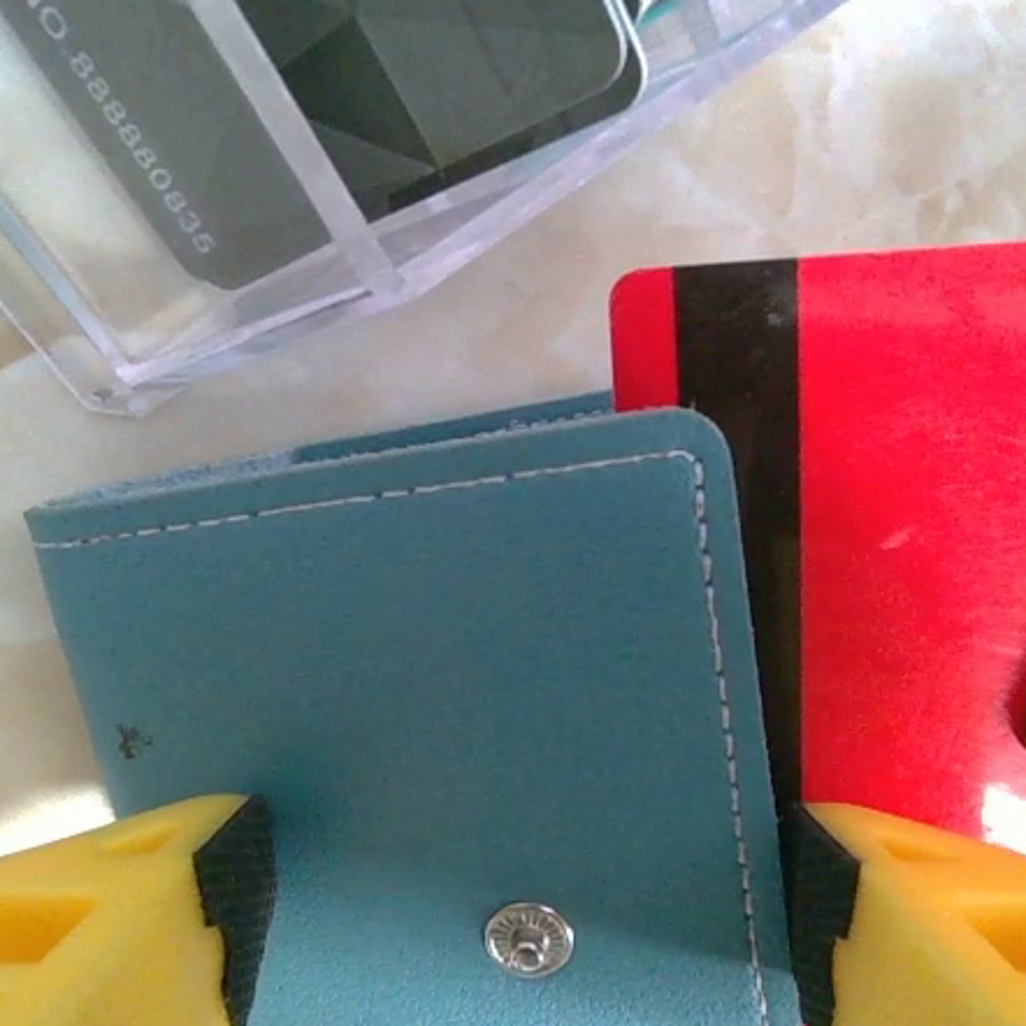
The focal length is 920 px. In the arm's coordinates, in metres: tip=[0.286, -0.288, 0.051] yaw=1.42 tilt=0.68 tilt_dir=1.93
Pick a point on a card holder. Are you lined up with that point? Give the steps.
Card holder: at (442, 665)
Spot straight below the gripper: (528, 844)
Error right in the picture ≈ -0.010 m
Error up in the picture ≈ 0.021 m
Picture right, in the arm's axes = (cos(yaw), sin(yaw)) = (cos(1.42), sin(1.42)) = (0.150, 0.989)
Picture up, in the arm's axes = (-sin(yaw), cos(yaw)) = (-0.989, 0.150)
Move = error right × picture right + error up × picture up = -0.010 × (0.150, 0.989) + 0.021 × (-0.989, 0.150) = (-0.022, -0.007) m
Target = tip + move = (0.286, -0.288) + (-0.022, -0.007) = (0.264, -0.295) m
Distance to move = √((-0.022)² + (-0.007)²) = 0.023 m
Lined up (within 0.02 m)? 0.023 ≥ 0.02, so no
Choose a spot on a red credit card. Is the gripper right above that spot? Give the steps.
Red credit card: at (1001, 528)
Spot straight below the gripper: (528, 844)
Error right in the picture ≈ 0.032 m
Error up in the picture ≈ 0.034 m
Picture right, in the arm's axes = (cos(yaw), sin(yaw)) = (cos(1.42), sin(1.42)) = (0.150, 0.989)
Picture up, in the arm's axes = (-sin(yaw), cos(yaw)) = (-0.989, 0.150)
Move = error right × picture right + error up × picture up = 0.032 × (0.150, 0.989) + 0.034 × (-0.989, 0.150) = (-0.029, 0.037) m
Target = tip + move = (0.286, -0.288) + (-0.029, 0.037) = (0.257, -0.251) m
Distance to move = √((-0.029)² + 0.037²) = 0.047 m
Lined up (within 0.02 m)? 0.047 ≥ 0.02, so no
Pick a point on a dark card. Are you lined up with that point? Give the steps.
Dark card: at (207, 142)
Spot straight below the gripper: (528, 844)
Error right in the picture ≈ -0.025 m
Error up in the picture ≈ 0.068 m
Picture right, in the arm's axes = (cos(yaw), sin(yaw)) = (cos(1.42), sin(1.42)) = (0.150, 0.989)
Picture up, in the arm's axes = (-sin(yaw), cos(yaw)) = (-0.989, 0.150)
Move = error right × picture right + error up × picture up = -0.025 × (0.150, 0.989) + 0.068 × (-0.989, 0.150) = (-0.071, -0.015) m
Target = tip + move = (0.286, -0.288) + (-0.071, -0.015) = (0.215, -0.303) m
Distance to move = √((-0.071)² + (-0.015)²) = 0.073 m
Lined up (within 0.02 m)? 0.073 ≥ 0.02, so no
